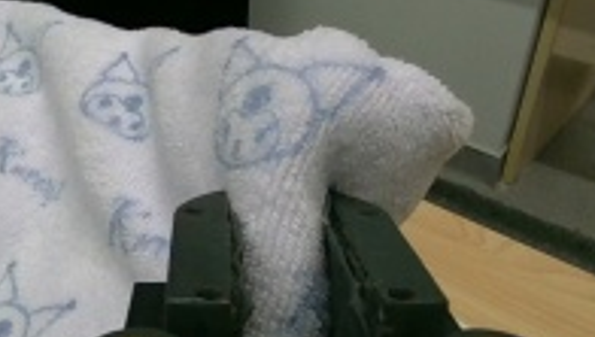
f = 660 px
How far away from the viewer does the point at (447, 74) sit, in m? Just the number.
1.48
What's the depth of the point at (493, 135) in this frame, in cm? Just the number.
151
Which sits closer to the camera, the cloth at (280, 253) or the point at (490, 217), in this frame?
cloth at (280, 253)
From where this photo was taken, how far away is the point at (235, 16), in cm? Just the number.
147
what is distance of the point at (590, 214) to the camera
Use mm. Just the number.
1470
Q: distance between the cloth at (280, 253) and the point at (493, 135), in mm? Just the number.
1479
